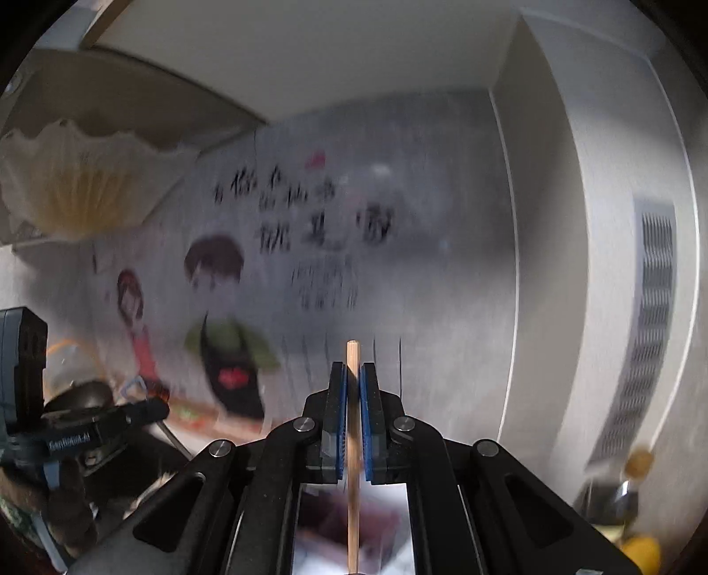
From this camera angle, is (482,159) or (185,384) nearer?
(482,159)

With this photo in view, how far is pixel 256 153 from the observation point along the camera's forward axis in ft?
1.340

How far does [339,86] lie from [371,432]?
16.70 inches

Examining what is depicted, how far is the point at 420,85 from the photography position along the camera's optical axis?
1.000ft

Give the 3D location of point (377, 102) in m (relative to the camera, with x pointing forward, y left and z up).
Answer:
(0.343, -0.038, 0.310)

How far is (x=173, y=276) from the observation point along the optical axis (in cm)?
51.9

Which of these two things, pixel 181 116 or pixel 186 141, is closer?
pixel 181 116

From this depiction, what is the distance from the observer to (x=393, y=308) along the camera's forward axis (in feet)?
1.346

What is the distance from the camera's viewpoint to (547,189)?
0.213m

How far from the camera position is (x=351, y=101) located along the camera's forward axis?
35.1 centimetres

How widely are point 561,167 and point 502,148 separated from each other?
0.177 metres

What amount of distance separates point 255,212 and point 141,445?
2.391ft

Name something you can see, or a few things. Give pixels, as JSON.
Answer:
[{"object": "upright wooden chopstick", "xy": [352, 354]}]

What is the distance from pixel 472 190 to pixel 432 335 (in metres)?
0.227

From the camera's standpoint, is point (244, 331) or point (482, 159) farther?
point (244, 331)

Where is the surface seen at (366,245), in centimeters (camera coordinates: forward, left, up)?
(39.9, -1.9, 8.2)

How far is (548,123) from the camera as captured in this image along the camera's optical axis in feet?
0.557

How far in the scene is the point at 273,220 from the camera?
1.401 feet
